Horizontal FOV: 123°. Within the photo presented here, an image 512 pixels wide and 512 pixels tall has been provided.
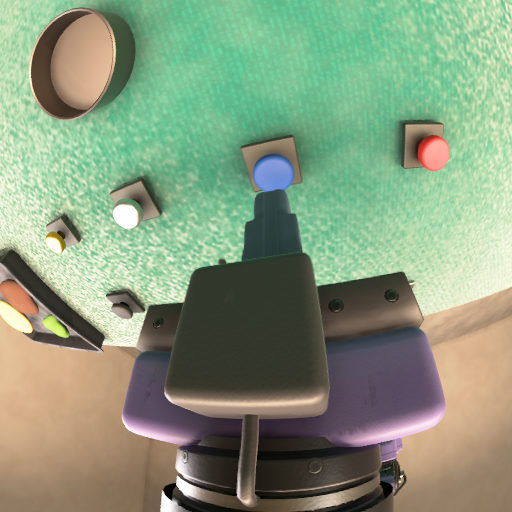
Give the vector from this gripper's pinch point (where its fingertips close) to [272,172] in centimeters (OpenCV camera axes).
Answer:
(0.2, -3.9, 3.7)

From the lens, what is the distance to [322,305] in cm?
6.8

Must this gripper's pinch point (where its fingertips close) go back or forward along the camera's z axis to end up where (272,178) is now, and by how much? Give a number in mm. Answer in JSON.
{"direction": "forward", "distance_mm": 41}

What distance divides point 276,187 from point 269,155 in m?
0.03

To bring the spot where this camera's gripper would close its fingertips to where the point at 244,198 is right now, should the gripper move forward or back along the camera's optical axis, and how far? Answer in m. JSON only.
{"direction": "forward", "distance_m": 0.100}

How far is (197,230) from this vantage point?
287 mm

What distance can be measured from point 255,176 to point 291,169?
31 millimetres

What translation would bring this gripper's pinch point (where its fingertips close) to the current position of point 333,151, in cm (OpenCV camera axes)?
(6.4, -7.2, 5.6)

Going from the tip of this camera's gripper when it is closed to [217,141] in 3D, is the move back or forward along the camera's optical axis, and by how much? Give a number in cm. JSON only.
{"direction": "forward", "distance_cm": 5.4}

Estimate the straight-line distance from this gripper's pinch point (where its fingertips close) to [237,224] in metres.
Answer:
0.13

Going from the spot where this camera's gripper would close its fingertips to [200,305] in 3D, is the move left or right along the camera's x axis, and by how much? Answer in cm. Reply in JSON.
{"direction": "left", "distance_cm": 2.5}

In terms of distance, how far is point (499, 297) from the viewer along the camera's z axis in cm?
184.2

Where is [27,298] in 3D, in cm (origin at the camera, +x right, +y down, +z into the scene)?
(-56.4, 10.5, 38.9)

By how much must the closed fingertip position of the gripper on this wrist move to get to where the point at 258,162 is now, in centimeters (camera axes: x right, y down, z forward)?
(-1.0, -4.7, 3.4)

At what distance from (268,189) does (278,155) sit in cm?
3.2

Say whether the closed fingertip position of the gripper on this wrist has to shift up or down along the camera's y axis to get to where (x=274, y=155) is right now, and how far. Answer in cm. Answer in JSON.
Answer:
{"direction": "up", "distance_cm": 5.2}

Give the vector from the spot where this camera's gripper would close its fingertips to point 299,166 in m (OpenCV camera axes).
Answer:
(0.029, -0.053, 0.057)

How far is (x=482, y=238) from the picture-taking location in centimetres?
27.3

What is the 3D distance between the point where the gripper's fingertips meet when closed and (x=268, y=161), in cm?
5.5

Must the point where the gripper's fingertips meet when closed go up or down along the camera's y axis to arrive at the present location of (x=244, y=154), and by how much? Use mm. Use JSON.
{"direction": "up", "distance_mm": 61}
